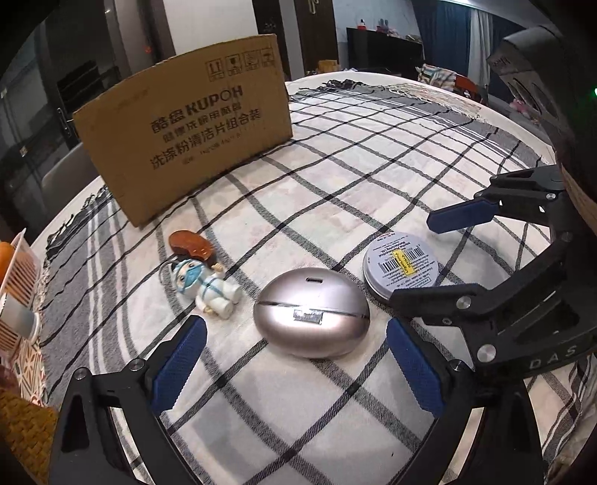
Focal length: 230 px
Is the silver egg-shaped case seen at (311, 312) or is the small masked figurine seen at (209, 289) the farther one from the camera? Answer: small masked figurine
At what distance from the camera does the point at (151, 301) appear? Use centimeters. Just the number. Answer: 15.4
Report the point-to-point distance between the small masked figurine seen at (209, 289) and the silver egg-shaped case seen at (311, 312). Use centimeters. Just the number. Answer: 6.8
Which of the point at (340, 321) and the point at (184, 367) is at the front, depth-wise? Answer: point at (184, 367)
